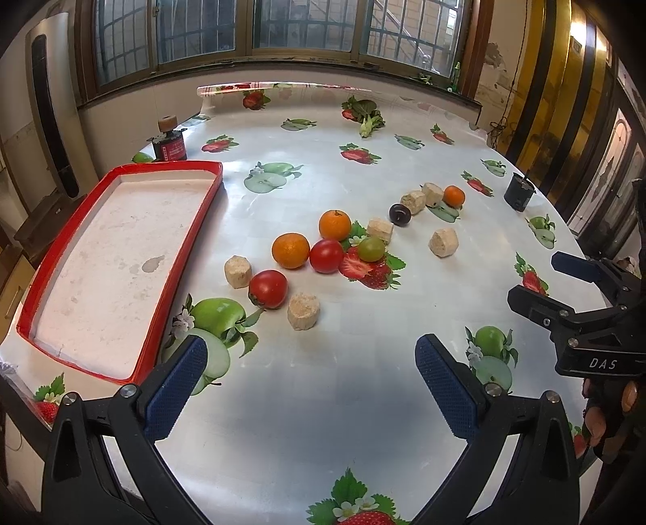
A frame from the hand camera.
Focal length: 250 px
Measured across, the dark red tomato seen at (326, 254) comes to 0.031 metres.
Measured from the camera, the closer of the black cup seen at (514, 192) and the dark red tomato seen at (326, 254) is the dark red tomato.
